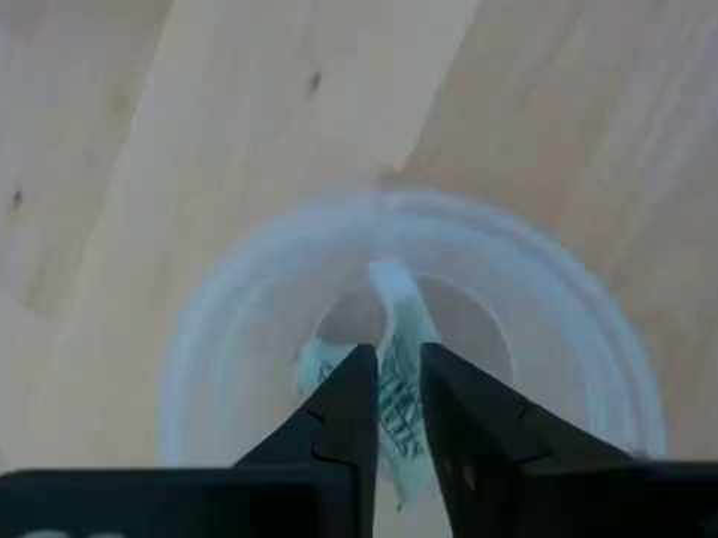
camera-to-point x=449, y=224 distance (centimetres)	14.9
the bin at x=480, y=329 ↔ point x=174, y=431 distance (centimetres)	11.0
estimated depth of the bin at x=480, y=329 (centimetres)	14.9
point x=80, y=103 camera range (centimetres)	16.5
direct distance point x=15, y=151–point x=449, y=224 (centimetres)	15.5
